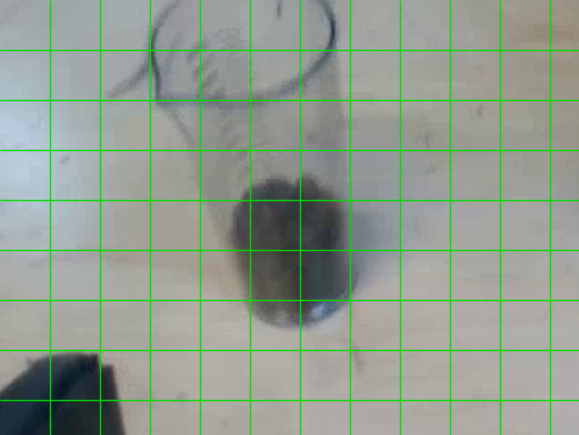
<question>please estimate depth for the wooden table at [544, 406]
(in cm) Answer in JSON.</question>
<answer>{"estimate_cm": 34.8}</answer>
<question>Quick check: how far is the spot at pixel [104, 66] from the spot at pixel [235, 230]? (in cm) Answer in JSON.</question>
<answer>{"estimate_cm": 16.1}</answer>
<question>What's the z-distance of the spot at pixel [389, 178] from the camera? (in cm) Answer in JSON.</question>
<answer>{"estimate_cm": 41.6}</answer>
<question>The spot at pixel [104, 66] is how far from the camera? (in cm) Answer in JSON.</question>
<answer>{"estimate_cm": 47.6}</answer>
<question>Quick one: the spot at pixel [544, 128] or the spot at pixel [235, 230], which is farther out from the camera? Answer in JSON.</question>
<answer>{"estimate": "spot at pixel [544, 128]"}</answer>
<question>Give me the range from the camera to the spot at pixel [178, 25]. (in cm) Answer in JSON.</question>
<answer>{"estimate_cm": 32.5}</answer>
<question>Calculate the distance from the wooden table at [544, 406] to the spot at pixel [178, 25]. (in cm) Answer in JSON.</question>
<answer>{"estimate_cm": 16.1}</answer>
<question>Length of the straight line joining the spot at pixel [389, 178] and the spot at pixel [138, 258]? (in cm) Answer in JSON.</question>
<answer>{"estimate_cm": 9.5}</answer>
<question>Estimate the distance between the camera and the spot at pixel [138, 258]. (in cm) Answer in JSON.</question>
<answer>{"estimate_cm": 40.8}</answer>
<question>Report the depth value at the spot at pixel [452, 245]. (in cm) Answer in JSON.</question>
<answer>{"estimate_cm": 39.2}</answer>
